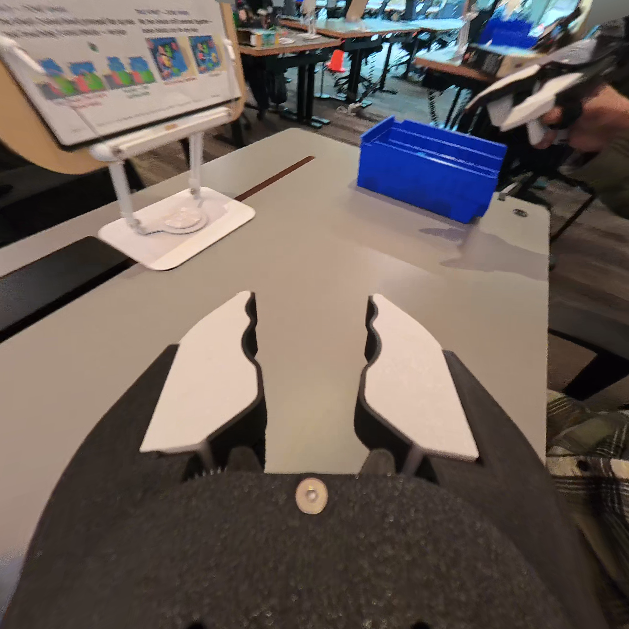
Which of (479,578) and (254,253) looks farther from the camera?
(254,253)

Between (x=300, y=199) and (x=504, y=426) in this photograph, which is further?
(x=300, y=199)

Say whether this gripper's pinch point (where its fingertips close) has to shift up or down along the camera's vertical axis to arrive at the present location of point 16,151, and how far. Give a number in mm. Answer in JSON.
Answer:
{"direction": "up", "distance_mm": 139}

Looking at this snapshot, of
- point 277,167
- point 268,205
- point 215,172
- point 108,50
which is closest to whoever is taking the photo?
point 108,50

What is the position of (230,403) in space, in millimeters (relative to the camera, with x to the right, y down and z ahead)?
(-23, 24, 71)

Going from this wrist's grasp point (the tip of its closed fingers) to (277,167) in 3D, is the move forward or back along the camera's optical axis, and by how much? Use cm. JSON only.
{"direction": "forward", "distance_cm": 51.2}

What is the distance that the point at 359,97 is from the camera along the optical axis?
4.007m

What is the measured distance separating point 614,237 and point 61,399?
10.531 ft

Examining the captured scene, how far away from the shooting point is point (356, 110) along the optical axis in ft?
11.386

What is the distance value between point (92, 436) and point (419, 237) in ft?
1.824

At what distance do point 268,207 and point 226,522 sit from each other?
55.9 cm

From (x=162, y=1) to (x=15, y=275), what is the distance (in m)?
0.393

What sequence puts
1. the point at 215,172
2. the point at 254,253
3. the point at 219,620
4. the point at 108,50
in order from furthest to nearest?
the point at 215,172 → the point at 254,253 → the point at 108,50 → the point at 219,620

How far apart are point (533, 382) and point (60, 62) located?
0.615 meters

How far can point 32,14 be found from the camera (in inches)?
8.76

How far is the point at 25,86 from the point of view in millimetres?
230

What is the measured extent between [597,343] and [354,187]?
1.813ft

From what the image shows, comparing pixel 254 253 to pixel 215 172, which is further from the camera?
pixel 215 172

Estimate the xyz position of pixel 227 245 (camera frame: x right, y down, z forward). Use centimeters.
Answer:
(-14.9, -11.8, 45.1)

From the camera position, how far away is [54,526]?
48mm

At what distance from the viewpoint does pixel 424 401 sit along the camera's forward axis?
73mm

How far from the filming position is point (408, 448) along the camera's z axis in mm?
63

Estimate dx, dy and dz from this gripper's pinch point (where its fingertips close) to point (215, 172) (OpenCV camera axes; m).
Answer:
(-0.228, -0.318, 0.464)

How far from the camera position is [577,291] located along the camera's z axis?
1.595m

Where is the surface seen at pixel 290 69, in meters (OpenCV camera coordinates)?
(-0.408, -4.147, 4.475)

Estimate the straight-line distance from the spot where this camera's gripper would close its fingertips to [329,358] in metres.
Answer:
0.201

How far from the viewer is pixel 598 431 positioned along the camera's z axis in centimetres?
37.5
